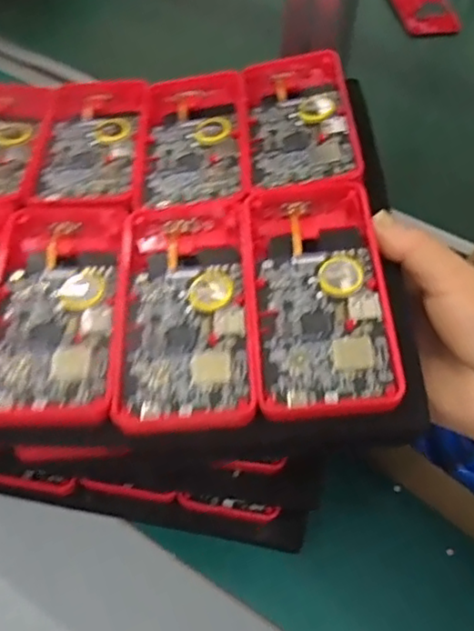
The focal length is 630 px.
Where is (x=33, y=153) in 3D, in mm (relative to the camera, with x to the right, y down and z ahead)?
(-122, -97, 377)

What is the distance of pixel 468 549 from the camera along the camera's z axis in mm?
381

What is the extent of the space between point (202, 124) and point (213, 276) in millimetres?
123

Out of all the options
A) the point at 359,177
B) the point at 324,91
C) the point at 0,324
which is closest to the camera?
the point at 0,324

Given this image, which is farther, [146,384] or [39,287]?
[39,287]

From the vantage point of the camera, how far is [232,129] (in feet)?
1.221

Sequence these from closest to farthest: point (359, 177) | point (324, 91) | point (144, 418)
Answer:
point (144, 418) < point (359, 177) < point (324, 91)

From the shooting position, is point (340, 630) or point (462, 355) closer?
point (462, 355)

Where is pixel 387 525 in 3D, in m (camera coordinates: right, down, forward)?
(0.095, 0.134, 0.399)

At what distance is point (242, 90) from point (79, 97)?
0.364ft

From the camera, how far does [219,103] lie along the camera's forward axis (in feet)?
1.281

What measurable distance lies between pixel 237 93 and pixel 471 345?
213mm

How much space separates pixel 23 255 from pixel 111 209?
5.4 cm

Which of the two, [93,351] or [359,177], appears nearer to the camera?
[93,351]

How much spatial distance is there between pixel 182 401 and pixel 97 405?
36 millimetres

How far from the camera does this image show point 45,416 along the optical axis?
0.266 m

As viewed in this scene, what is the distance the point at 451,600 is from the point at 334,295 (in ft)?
0.699

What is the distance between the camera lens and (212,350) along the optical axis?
0.284 metres

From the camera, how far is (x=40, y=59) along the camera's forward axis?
25.61 inches

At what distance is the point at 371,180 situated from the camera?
333 mm

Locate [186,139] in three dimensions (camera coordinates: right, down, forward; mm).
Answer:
(-30, -105, 376)

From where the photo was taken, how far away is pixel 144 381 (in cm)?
27.8

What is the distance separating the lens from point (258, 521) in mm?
374
